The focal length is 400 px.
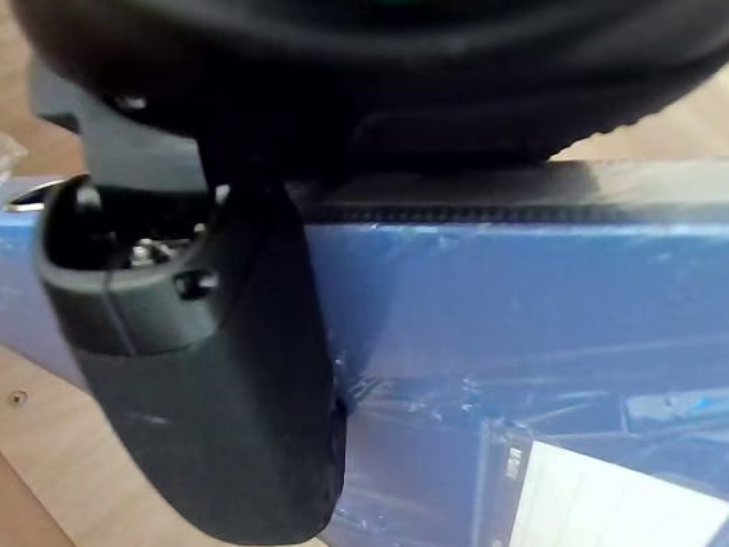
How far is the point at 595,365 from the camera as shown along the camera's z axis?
0.219 ft

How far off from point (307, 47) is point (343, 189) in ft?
0.106

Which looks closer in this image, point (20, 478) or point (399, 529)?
point (399, 529)

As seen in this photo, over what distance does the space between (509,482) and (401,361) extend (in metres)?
0.043

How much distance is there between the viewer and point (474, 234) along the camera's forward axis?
6.2 centimetres

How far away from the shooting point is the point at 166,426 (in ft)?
0.205

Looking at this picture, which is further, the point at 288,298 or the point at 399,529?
the point at 399,529

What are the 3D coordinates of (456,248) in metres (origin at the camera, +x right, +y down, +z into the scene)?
(0.015, -0.004, 0.064)

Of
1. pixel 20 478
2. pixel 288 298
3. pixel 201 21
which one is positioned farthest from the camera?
pixel 20 478

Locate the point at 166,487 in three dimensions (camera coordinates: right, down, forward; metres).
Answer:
(-0.036, 0.039, 0.072)

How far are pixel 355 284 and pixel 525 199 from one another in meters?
0.032

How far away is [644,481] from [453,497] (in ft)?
0.153

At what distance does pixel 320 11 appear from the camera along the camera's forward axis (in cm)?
4.2

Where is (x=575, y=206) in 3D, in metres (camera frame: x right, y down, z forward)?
(0.031, -0.010, 0.058)

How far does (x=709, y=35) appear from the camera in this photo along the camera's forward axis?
0.145 ft

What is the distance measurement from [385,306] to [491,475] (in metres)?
0.054

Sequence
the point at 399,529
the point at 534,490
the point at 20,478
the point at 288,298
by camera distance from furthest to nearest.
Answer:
the point at 20,478
the point at 399,529
the point at 534,490
the point at 288,298

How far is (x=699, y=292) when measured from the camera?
55 mm

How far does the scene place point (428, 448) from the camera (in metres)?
0.096

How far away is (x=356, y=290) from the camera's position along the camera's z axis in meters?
0.075

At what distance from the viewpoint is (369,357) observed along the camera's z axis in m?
0.085

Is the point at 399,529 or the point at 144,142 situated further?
the point at 399,529

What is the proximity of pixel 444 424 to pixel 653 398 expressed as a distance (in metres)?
0.041
